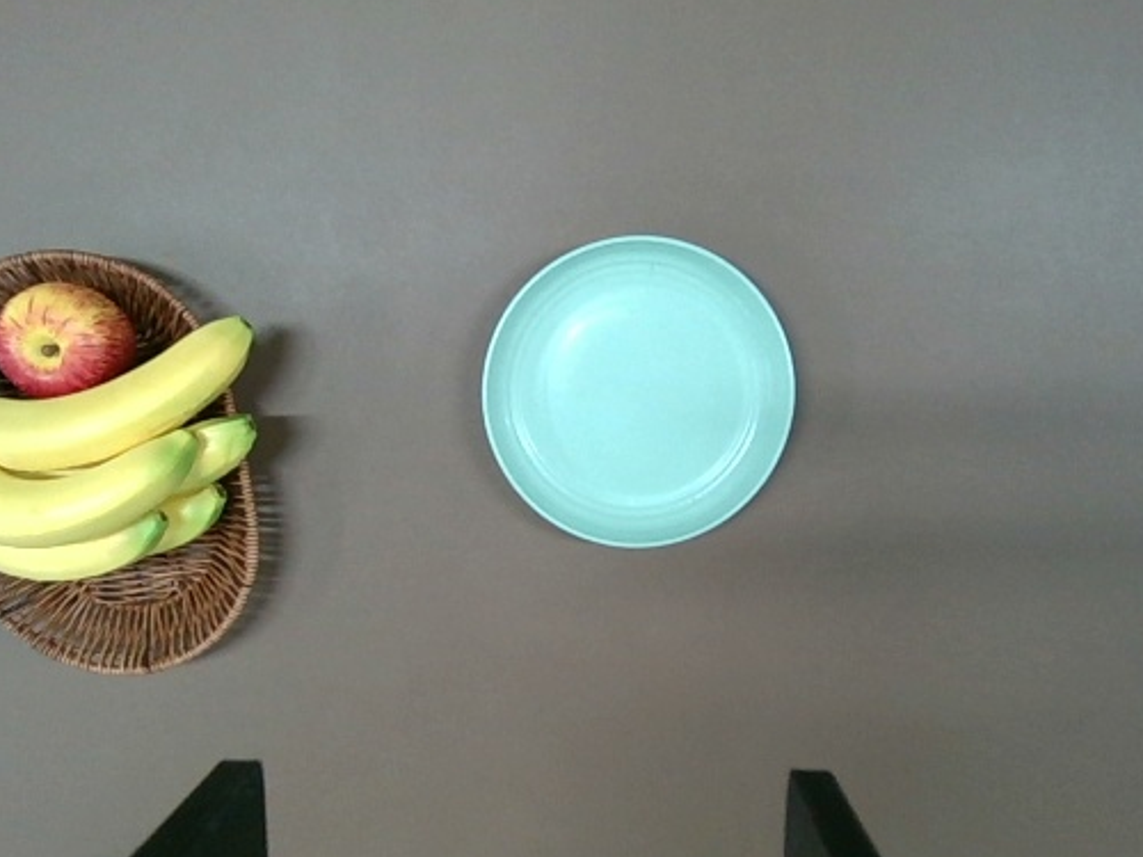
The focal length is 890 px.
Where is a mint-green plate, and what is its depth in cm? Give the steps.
Location: (638, 366)
Edge pixels: (483, 391), (794, 391)
Apparent size = 794 − 483 = 311 px
True size ≈ 19.8 cm
Distance from the camera = focal length × true size / apparent size = 890 × 19.8 / 311 = 56.7 cm
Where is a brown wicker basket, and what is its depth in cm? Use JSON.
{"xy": [147, 618], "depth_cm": 61.1}
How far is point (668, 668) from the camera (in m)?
0.626
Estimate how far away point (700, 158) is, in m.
0.560
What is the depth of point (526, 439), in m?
0.582
